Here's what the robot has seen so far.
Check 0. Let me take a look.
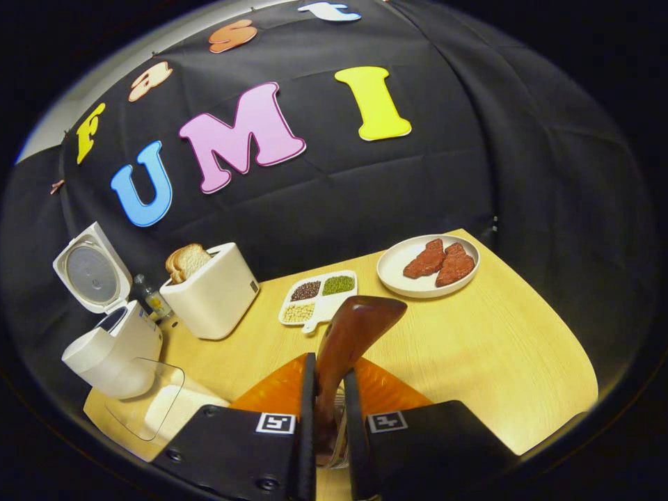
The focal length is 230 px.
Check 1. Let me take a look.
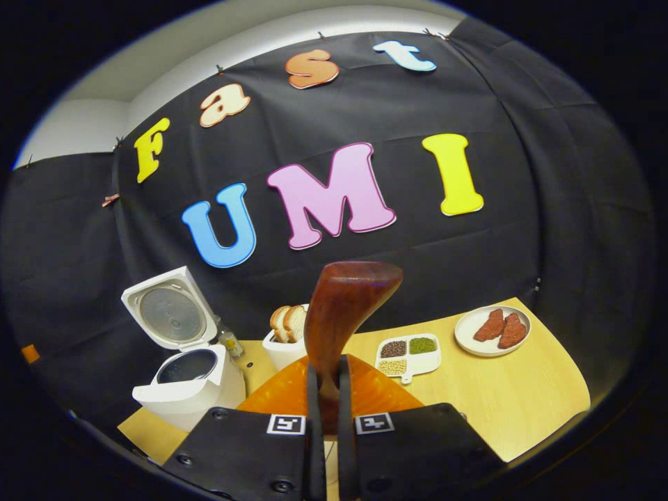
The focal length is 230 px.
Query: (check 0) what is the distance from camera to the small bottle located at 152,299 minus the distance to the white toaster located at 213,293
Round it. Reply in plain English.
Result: The small bottle located at 152,299 is farther by 14 cm.
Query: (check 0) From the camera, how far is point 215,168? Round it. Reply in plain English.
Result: The camera is 57 cm from point 215,168.
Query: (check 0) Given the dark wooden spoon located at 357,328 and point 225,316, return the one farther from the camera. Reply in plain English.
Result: Probably point 225,316.
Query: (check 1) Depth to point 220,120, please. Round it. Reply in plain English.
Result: Somewhere near 66 cm.
